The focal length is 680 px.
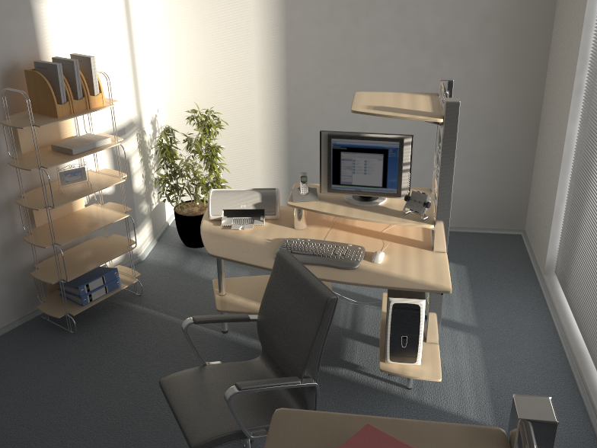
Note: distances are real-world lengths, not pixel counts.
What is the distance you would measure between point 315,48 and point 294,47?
17cm

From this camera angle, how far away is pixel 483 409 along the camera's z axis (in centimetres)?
363

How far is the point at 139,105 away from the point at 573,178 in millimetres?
3110

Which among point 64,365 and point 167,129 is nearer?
point 64,365

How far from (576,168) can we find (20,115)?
3454mm

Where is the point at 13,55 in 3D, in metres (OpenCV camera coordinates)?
(-1.69, -1.00, 3.96)

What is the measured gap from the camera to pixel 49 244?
4.08m

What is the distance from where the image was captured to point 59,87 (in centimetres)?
388

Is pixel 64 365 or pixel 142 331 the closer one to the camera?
pixel 64 365

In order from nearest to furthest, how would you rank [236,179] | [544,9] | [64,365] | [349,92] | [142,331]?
[64,365]
[142,331]
[544,9]
[349,92]
[236,179]

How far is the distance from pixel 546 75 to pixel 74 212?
11.6 ft

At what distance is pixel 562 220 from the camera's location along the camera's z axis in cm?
466

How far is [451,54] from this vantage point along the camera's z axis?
200 inches

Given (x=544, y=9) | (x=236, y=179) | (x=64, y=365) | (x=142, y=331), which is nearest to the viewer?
(x=64, y=365)

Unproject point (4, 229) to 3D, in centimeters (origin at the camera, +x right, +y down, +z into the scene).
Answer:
(-184, 4, 418)

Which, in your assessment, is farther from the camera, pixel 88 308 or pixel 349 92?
pixel 349 92

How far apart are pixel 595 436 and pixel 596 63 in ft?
7.02

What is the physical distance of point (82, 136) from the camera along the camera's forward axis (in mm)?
4301

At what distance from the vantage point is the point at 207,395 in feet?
9.53

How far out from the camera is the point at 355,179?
12.7 ft

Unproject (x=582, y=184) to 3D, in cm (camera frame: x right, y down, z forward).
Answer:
(175, -25, 422)

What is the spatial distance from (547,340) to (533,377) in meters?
0.41

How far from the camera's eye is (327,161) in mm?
3871
